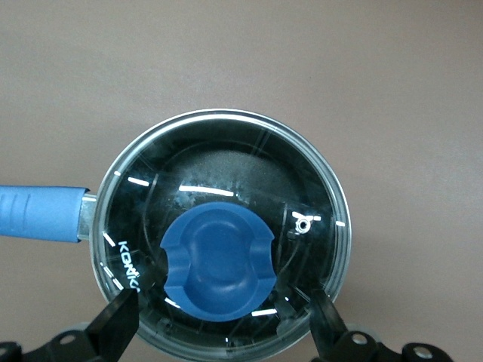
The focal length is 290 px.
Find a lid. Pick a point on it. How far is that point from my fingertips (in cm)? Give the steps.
Where the fingertips would meet: pixel (225, 294), depth ~ 16.4 cm
Lid: pixel (212, 170), depth ~ 21.7 cm
Forward = object depth - fingertip depth = 21.7 - 16.4 = 5.3 cm
Right of the fingertips ~ -1.3 cm
Down from the fingertips ~ -7.3 cm
Distance = sqrt(forward**2 + right**2 + down**2) = sqrt(5.3**2 + (-1.3)**2 + (-7.3)**2) = 9.1 cm
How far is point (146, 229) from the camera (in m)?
0.218
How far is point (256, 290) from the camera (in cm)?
14.1
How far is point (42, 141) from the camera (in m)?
0.270
